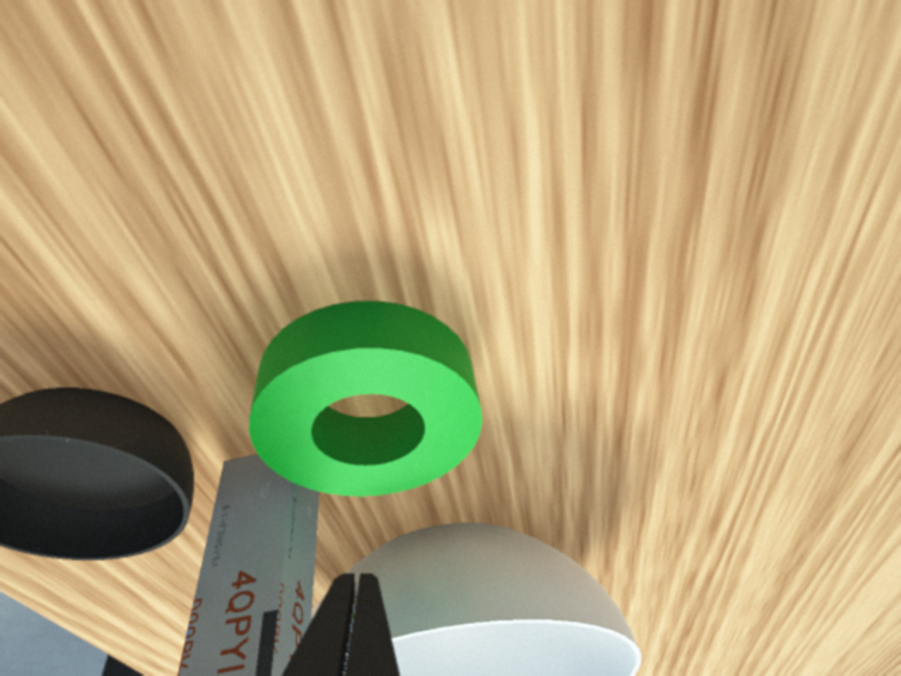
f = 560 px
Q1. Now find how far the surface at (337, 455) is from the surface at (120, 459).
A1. 70 mm

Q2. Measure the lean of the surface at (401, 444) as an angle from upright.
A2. 0°

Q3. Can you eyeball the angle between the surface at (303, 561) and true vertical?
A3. 0°

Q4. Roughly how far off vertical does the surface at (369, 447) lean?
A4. 0°

